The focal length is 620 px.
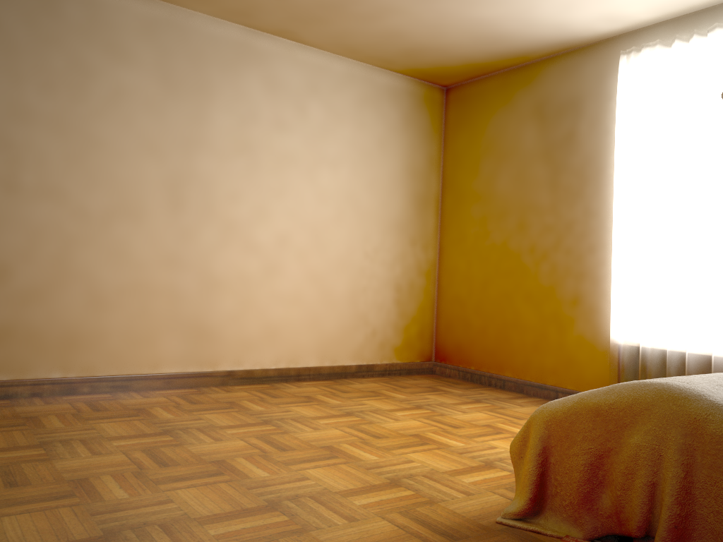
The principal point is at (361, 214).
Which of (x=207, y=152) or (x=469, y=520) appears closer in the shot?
(x=469, y=520)

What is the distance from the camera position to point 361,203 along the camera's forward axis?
193 inches

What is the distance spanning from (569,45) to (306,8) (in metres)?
1.86

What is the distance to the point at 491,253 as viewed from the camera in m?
4.87

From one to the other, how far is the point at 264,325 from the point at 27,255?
157 centimetres

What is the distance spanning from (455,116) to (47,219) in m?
3.28

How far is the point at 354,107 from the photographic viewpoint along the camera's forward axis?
16.1 ft

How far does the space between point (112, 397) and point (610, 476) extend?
9.14ft

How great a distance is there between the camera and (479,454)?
280 centimetres

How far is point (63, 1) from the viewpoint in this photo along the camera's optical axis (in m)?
3.69

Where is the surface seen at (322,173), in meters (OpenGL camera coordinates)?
(-0.30, 0.31, -4.70)

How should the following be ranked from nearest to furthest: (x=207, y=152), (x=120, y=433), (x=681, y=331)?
(x=120, y=433), (x=681, y=331), (x=207, y=152)

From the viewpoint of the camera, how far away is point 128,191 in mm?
3855

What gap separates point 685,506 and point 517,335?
2956mm

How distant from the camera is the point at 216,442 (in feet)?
9.09

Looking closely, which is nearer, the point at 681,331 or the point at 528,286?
the point at 681,331

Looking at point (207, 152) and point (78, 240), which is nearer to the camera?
point (78, 240)

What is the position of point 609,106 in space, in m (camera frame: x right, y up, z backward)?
(1.66, 0.73, -4.17)

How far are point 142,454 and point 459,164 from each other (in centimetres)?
352

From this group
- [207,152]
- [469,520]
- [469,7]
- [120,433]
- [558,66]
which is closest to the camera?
[469,520]

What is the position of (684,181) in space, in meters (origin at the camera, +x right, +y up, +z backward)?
(1.88, 0.19, -3.63)

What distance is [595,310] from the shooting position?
13.4 feet

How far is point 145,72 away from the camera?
13.0 feet
